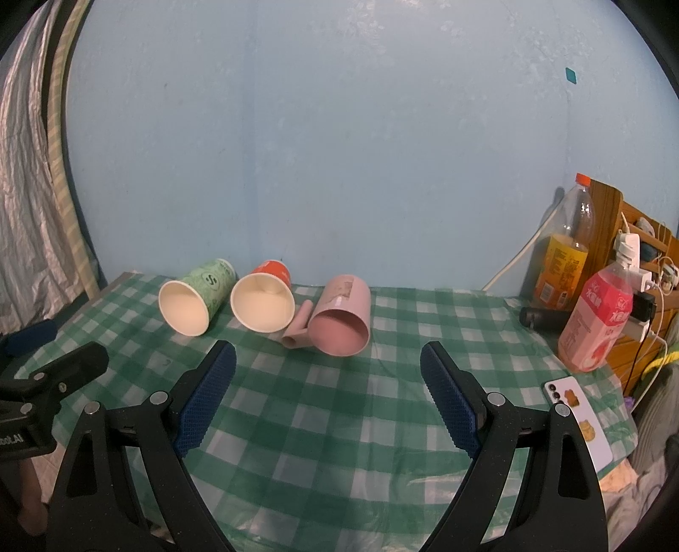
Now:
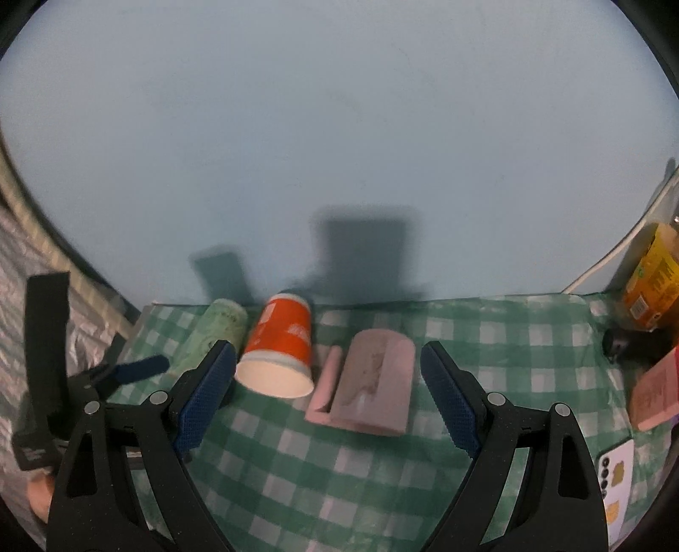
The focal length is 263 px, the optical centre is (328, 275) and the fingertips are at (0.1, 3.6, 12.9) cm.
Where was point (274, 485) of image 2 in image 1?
[244, 398]
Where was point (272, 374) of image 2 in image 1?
[254, 306]
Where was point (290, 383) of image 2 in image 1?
[269, 313]
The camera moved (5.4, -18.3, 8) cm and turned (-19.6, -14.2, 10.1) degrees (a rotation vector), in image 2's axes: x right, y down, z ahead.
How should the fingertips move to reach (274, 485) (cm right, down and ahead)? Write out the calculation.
Same point in image 1: (244, 398)
Lens distortion: too large to triangulate
Depth by eye ≈ 21.3 cm
Right of the camera ≈ -6.0 cm
Down from the camera ≈ 22.9 cm
Offset = (right, down, depth) - fingertips = (-6.0, 22.9, 21.3) - (0.1, 3.6, 12.9) = (-6.1, 19.3, 8.4) cm
Is that point where the fingertips would close? no
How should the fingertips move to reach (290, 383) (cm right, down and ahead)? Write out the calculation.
Same point in image 1: (269, 313)
Lens distortion: small
With the camera's turn undone = (269, 313) rotated by (19.6, 14.2, -10.1) degrees = (335, 226)
Shift in y = 226 - 383 = -157 px
Pixels from centre = 226 - 275 = -49 px
Depth = (focal length * move down - pixels from centre * move ahead) / shift = (263 * (-18.3) - (-49) * 8) / (-157) = (-4812.9 - (-392)) / (-157) = -4420.9 / (-157) = 28.2 cm
Right of the camera ≈ -4.5 cm
Down from the camera ≈ 12.4 cm
Offset = (right, down, depth) - fingertips = (-4.5, 12.4, 28.2) - (0.1, 3.6, 12.9) = (-4.6, 8.8, 15.3) cm
Is that point where the fingertips would close? no
